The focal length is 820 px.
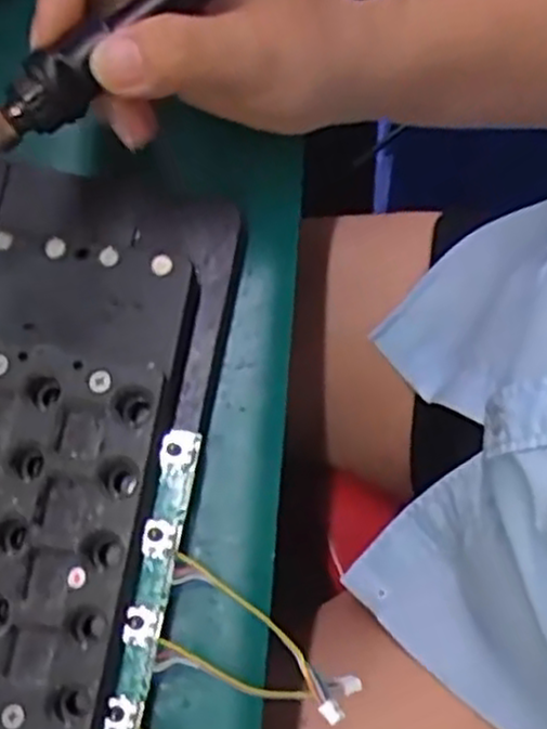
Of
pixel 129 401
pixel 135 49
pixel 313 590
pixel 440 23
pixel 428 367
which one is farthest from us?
pixel 313 590

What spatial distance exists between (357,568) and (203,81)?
0.293 meters

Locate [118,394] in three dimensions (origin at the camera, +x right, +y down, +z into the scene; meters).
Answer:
(-0.053, 0.011, 0.283)

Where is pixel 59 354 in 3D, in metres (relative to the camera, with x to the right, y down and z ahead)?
(-0.073, -0.002, 0.288)

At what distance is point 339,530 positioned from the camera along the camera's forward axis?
0.564 meters

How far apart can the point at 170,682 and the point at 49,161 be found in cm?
19.6

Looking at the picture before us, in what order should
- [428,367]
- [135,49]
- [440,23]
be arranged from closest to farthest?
[135,49], [440,23], [428,367]

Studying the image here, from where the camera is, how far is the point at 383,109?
347 millimetres

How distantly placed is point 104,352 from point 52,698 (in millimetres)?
116

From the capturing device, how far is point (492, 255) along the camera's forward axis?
46.6 cm

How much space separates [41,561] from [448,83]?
0.243 m

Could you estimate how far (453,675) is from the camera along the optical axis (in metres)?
0.433

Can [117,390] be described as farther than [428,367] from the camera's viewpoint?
No

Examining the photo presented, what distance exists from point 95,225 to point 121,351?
0.053 metres

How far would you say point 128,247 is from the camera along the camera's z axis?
303mm

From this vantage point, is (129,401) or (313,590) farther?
(313,590)

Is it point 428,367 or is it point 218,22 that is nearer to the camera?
point 218,22

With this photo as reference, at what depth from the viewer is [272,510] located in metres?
0.307

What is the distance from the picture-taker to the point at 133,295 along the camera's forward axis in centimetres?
29.8

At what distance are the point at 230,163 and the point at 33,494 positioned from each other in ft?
0.491

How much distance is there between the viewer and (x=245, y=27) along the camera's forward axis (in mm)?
280

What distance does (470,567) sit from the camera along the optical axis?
425mm

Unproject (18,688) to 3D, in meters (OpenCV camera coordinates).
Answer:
(-0.082, 0.105, 0.260)
